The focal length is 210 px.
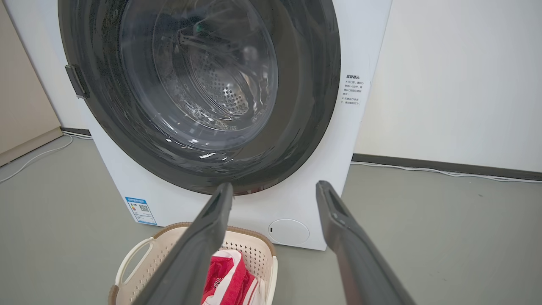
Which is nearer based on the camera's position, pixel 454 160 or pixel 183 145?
pixel 183 145

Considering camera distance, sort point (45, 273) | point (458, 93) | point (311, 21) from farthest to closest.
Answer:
point (458, 93) → point (45, 273) → point (311, 21)

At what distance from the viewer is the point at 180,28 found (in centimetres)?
37.9

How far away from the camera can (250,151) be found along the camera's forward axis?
0.435m

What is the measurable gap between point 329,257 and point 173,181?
18.60 inches

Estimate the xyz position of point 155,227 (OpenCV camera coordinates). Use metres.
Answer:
(-0.394, 0.195, 0.712)

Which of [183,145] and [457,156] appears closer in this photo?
[183,145]

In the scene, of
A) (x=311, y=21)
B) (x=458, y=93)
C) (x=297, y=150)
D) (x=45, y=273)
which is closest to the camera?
(x=311, y=21)

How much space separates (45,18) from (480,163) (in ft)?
5.034

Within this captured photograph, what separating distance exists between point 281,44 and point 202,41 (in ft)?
0.546

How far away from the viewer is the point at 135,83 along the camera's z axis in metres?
0.421

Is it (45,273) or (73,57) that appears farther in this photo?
(45,273)

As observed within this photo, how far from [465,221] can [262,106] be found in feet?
2.790

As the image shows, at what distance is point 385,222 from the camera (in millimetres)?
740

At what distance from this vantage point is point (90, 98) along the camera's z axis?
1.351 ft

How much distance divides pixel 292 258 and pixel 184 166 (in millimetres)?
391

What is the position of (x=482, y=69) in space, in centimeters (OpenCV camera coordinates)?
(78.1, -37.1, 73.9)

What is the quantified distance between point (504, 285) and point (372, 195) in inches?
17.54

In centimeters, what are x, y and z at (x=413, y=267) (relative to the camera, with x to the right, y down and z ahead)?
(40.8, 27.9, 59.2)

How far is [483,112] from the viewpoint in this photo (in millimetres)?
825

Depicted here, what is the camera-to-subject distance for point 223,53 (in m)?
0.398

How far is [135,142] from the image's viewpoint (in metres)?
0.462

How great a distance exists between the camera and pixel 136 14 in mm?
351
